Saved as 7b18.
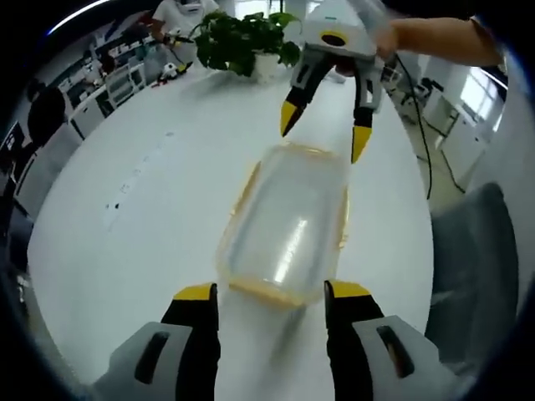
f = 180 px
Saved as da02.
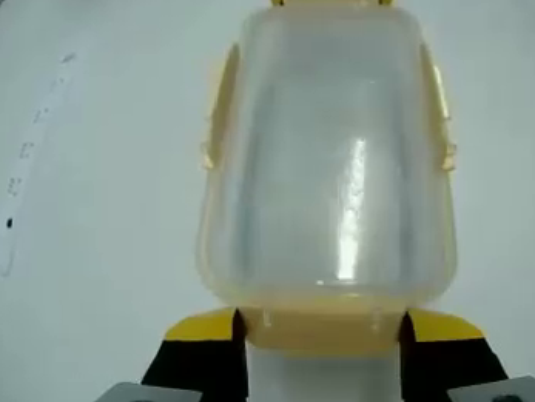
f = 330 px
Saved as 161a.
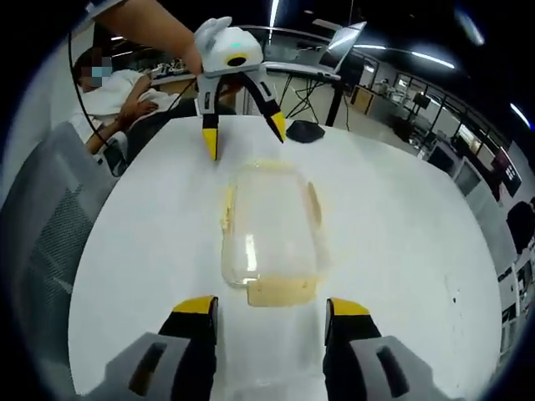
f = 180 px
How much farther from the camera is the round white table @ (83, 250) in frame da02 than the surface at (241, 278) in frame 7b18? 3.0 cm
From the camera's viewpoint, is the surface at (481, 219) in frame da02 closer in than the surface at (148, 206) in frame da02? yes
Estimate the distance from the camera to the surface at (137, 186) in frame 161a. 21.9 cm
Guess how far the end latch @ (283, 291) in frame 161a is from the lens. 15.4 cm
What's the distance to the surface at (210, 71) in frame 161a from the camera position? 16.4 cm
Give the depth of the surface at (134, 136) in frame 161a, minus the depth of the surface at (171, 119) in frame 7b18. 16.0 cm
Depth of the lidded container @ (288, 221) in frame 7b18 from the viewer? 24.3 cm
